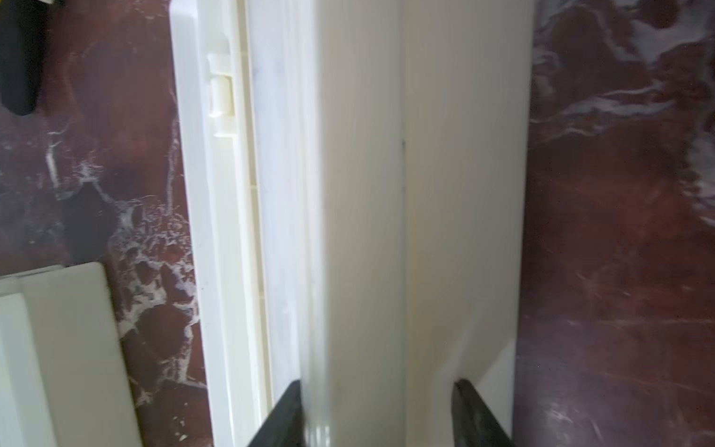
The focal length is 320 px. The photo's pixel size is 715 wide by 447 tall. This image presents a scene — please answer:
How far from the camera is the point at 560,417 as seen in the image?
0.15m

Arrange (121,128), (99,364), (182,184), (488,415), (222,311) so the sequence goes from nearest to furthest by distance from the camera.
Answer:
(488,415), (222,311), (182,184), (121,128), (99,364)

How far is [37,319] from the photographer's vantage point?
0.27 metres

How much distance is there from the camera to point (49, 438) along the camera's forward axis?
27.8cm

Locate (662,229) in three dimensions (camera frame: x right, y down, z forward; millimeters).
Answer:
(121, 2, 118)

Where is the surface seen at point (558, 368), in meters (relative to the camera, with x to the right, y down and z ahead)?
(0.095, 0.064, 0.145)

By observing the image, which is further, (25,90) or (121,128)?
(25,90)

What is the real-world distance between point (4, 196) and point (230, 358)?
1.348 feet

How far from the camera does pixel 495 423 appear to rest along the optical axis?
0.240ft

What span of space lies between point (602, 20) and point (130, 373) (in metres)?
0.44

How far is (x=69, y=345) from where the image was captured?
29.0cm

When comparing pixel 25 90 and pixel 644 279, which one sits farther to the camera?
pixel 25 90

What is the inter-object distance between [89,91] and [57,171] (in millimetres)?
100

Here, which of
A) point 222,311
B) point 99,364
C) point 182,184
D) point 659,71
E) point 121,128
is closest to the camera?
point 659,71

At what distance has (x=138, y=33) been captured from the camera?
0.24m

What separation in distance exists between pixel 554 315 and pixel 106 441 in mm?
386

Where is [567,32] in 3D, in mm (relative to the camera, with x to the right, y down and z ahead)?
(85, -72, 121)

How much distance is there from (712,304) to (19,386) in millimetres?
435

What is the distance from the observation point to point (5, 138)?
0.37 meters

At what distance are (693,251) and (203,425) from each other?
1.146 feet

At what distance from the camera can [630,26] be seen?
112 millimetres

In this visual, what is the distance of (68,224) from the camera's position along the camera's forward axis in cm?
33.7

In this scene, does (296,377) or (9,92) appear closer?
(296,377)
